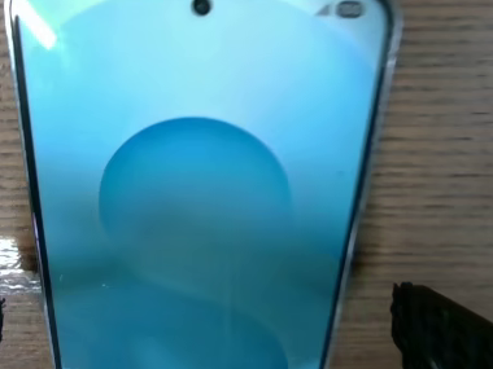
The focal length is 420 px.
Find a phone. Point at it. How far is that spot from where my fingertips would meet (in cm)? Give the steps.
Where the fingertips would meet: at (201, 305), depth: about 9.5 cm
Phone: at (203, 78), depth: about 8.3 cm
Ahead = object depth - fingertip depth = 8.3 - 9.5 = -1.2 cm
Right of the fingertips: about 0.0 cm
Down from the fingertips: about -4.9 cm
Straight-line distance = sqrt(ahead^2 + right^2 + down^2) = sqrt((-1.2)^2 + 0.0^2 + (-4.9)^2) = 5.0 cm
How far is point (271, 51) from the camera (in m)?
0.081
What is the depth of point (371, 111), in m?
0.087
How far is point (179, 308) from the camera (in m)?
0.103
